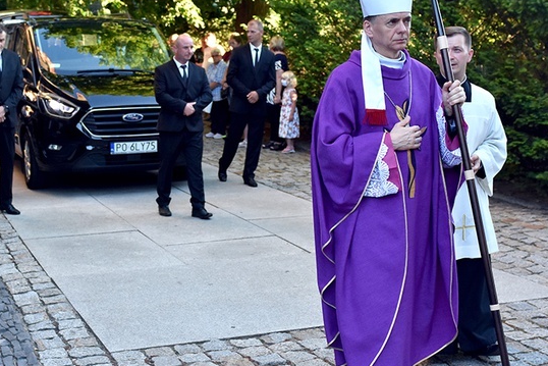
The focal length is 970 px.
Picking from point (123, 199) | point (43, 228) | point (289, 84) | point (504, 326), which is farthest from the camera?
point (289, 84)

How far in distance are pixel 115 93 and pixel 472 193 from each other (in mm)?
7787

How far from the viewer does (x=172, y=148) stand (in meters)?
9.83

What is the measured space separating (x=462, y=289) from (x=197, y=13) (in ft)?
44.2

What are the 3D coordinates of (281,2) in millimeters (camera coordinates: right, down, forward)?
(131, -3114, 16803)

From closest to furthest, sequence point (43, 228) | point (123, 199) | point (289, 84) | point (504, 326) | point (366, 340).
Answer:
point (366, 340) < point (504, 326) < point (43, 228) < point (123, 199) < point (289, 84)

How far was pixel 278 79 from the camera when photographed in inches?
579

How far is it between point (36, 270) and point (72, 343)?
1887mm

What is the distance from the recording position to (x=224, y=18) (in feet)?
68.9

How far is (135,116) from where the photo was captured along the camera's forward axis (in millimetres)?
11213

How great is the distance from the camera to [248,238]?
882 centimetres

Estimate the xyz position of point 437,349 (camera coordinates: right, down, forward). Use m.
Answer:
(0.75, 0.77, 4.53)

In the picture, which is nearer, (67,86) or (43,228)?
(43,228)

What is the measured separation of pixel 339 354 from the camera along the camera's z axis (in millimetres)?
4607

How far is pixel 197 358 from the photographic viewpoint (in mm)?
5491

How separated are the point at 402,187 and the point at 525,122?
6.30 m

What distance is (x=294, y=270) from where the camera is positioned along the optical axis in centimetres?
759

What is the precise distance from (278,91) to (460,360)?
9620 mm

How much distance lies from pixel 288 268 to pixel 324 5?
8609 mm

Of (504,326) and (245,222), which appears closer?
(504,326)

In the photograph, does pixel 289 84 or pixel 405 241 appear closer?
pixel 405 241

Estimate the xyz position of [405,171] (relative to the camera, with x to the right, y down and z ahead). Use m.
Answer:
(0.59, -0.05, 4.40)

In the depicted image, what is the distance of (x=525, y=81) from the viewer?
10.6 meters
